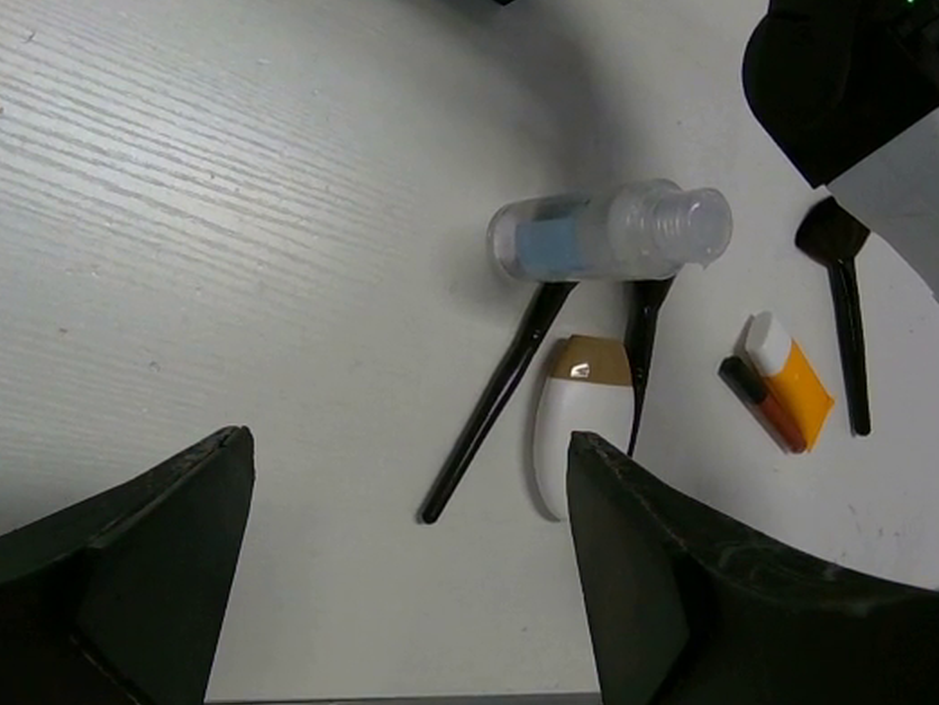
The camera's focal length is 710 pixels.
Would a small rightward step of the gripper, as seen by the wrist camera, shrink its side-to-side gap to the orange white-capped tube at (792, 383)?
Yes.

Packing a shelf left to right in the order shown in the photo, does the thin black brush at (500, 399) go in before or after the orange white-capped tube at (792, 383)?
Before.

